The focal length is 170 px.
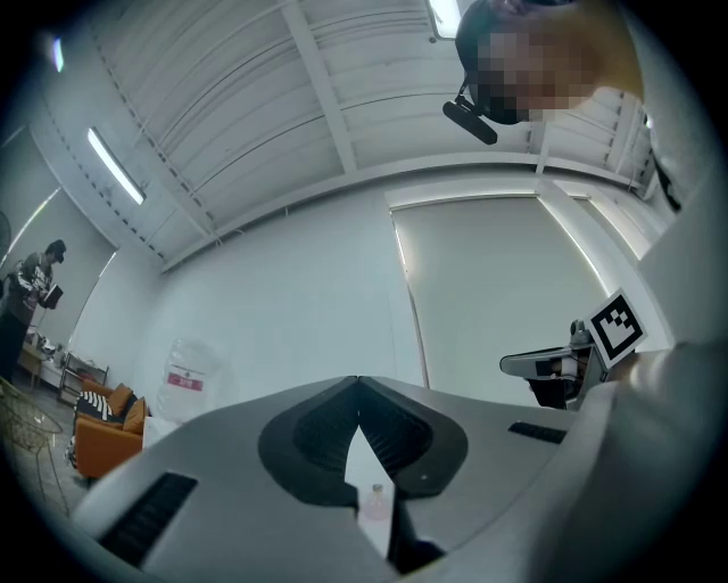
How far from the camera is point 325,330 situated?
767mm

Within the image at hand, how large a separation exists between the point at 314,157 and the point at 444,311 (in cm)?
167.8

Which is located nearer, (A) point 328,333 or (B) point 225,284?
(A) point 328,333

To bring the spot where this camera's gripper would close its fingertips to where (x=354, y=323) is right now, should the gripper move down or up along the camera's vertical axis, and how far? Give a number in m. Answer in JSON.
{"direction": "down", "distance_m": 0.088}

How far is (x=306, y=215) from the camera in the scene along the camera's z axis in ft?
4.811

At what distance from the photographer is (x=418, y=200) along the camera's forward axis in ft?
4.530

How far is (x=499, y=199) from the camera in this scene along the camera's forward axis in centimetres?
123.4

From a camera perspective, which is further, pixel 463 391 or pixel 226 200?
pixel 226 200

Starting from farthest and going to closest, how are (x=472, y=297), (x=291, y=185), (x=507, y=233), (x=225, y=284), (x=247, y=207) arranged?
(x=247, y=207) → (x=291, y=185) → (x=225, y=284) → (x=507, y=233) → (x=472, y=297)

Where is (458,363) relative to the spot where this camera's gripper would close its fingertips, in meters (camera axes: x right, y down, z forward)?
(0.438, 0.281, 0.591)

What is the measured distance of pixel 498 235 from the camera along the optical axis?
103.0 centimetres

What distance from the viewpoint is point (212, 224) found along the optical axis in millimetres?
1709

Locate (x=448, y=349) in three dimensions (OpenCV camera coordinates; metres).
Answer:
(0.412, 0.275, 0.752)

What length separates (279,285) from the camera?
3.385 ft

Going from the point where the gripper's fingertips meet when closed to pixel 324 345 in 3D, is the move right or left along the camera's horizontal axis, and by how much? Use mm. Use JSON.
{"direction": "left", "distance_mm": 177}

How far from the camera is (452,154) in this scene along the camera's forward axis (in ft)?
3.680

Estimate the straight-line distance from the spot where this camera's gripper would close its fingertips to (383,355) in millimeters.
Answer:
568

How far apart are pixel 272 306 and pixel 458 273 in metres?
1.138

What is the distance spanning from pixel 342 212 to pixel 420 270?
2.575 feet

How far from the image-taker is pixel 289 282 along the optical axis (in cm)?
101.7

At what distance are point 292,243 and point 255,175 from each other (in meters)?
0.976

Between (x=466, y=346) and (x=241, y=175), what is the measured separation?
237.1 centimetres

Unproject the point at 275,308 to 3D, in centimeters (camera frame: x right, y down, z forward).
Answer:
(-50.9, 9.3, 93.3)

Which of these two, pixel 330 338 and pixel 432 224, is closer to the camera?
pixel 330 338

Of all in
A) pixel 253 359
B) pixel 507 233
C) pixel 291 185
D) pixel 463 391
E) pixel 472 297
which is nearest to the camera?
pixel 463 391

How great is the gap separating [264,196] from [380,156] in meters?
1.282

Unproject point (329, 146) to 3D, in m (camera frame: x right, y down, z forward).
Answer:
(-0.302, -1.305, 1.244)
